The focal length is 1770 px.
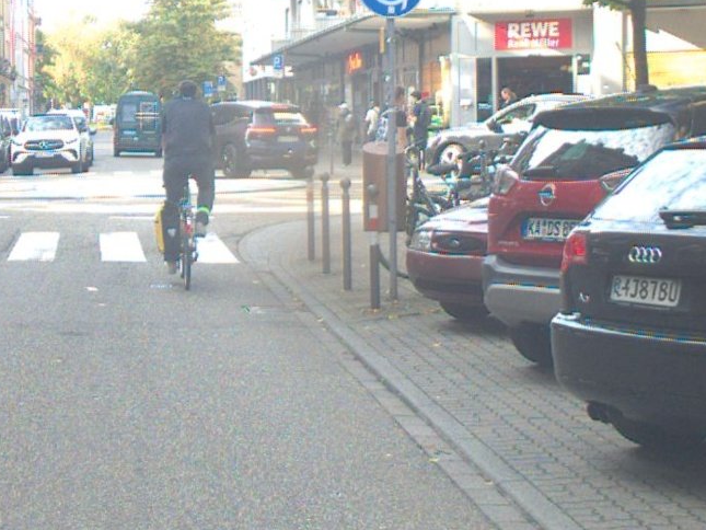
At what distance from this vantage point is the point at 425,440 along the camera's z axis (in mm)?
8806

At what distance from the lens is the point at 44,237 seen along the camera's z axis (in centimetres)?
2174

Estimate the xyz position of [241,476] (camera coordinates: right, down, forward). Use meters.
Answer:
(-0.49, 0.87, 7.74)

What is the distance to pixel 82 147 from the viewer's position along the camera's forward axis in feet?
157

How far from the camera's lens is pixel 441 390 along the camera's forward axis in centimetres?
1021

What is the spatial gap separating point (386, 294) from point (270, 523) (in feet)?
26.5

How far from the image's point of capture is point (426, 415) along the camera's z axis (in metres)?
9.55

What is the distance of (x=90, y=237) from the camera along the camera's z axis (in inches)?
858

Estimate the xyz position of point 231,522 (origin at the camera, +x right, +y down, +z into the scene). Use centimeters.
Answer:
(-47, 94, 682)

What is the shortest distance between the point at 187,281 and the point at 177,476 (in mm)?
8998

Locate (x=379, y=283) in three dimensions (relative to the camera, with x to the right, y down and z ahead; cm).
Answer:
(22, 15, 1603)

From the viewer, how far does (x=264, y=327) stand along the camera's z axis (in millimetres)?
13276

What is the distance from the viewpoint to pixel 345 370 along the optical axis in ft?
36.3

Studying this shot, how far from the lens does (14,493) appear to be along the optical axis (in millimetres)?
7247
